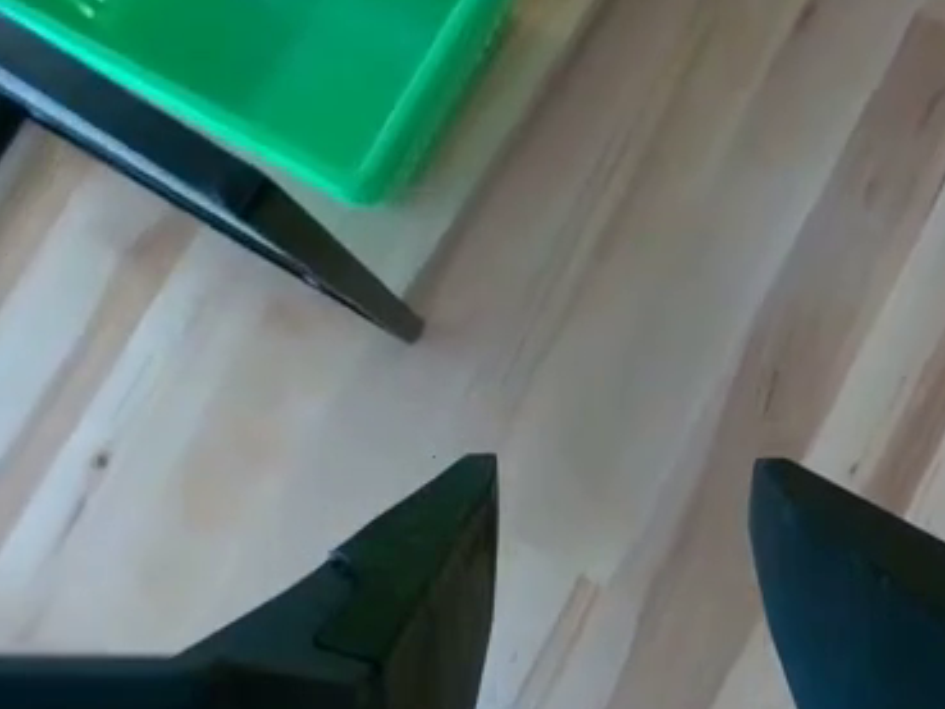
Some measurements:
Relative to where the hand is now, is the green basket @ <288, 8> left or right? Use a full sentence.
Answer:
For alignment with the green basket @ <288, 8>, the direction of travel is left.
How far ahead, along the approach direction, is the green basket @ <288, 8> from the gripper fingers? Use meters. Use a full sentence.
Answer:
The fingertips would come level with the green basket @ <288, 8> after a forward move of 0.240 meters.
